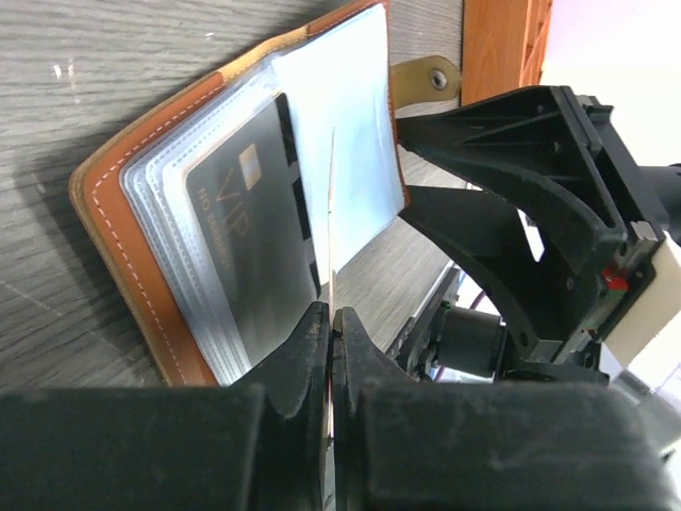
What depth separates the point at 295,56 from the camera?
5.63 inches

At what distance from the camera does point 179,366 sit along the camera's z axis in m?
0.122

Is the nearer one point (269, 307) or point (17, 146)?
point (17, 146)

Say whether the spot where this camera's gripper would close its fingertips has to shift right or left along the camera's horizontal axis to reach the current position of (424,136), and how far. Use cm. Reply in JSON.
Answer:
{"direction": "right", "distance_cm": 4.3}

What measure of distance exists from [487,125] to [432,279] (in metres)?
0.257

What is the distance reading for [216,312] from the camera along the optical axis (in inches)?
5.03

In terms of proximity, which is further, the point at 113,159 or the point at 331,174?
the point at 331,174

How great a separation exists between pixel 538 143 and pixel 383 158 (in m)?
0.070

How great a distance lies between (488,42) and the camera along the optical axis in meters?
0.373

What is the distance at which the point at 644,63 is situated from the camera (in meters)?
0.571

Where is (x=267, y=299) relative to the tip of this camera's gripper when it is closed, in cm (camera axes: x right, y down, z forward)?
(-2.0, -0.4, 0.0)

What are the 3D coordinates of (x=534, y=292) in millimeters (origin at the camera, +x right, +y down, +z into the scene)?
(93, 18, 221)

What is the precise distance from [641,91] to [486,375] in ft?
1.417

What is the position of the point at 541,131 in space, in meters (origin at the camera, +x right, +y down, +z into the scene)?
(0.089, -0.055, 0.204)

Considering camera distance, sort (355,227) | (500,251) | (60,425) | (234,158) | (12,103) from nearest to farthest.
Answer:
1. (60,425)
2. (12,103)
3. (234,158)
4. (355,227)
5. (500,251)

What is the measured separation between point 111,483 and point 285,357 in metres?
0.067

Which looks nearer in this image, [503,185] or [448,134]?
[503,185]

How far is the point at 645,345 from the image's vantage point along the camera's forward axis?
0.547 feet

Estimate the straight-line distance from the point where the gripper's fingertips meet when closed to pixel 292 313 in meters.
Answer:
0.021

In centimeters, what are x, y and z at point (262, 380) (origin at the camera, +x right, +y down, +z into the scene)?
(-1.4, 2.3, 8.4)

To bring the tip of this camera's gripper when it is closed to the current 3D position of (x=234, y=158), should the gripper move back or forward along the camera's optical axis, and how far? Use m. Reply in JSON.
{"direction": "back", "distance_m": 0.026}

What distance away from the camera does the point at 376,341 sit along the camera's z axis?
31.9 centimetres

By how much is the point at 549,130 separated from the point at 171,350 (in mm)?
178

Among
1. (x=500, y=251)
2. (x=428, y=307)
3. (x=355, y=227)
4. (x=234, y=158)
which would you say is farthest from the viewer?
(x=428, y=307)

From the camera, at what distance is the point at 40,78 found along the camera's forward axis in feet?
0.279

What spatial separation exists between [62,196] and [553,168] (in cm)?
18.1

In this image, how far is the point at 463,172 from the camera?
0.206m
